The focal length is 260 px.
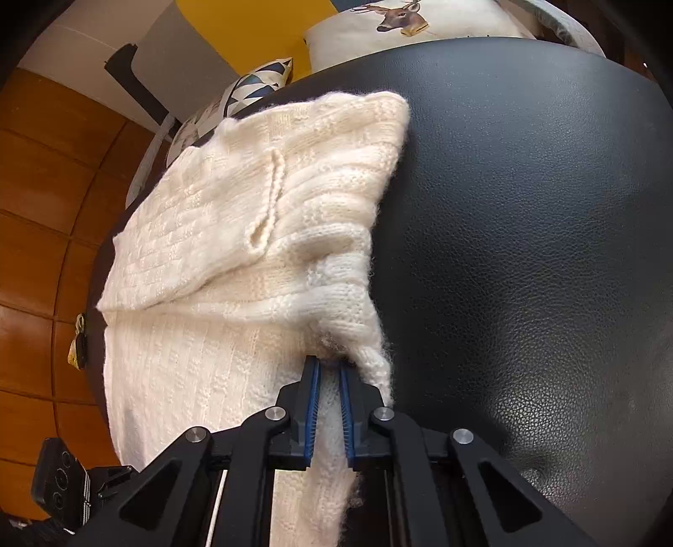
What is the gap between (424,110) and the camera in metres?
0.142

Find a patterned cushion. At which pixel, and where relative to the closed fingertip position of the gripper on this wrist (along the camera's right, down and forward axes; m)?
(252,84), offset (-0.213, -0.584, 0.370)

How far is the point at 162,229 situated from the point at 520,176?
0.299 metres

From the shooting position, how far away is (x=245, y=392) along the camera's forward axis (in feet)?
0.470

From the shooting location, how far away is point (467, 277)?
0.111 metres

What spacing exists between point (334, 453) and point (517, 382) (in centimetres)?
9.1

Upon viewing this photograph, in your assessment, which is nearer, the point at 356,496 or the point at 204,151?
the point at 356,496

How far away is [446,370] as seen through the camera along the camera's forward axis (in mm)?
107

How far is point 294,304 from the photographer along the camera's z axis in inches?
4.66

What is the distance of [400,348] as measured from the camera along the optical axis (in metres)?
0.120

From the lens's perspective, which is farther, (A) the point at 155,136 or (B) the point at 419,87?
(A) the point at 155,136

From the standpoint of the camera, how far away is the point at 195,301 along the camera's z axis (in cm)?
16.6

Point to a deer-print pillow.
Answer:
(403,30)

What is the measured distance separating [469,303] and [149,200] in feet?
1.303

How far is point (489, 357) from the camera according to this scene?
0.324ft

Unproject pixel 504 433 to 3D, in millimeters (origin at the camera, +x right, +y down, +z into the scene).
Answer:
(78, 65, 86)

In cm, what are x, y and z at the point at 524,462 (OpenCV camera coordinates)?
(9.2, 8.1, 7.7)

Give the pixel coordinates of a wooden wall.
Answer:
(38, 210)

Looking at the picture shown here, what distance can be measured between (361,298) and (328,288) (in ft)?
0.049

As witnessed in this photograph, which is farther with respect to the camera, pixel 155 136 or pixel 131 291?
pixel 155 136
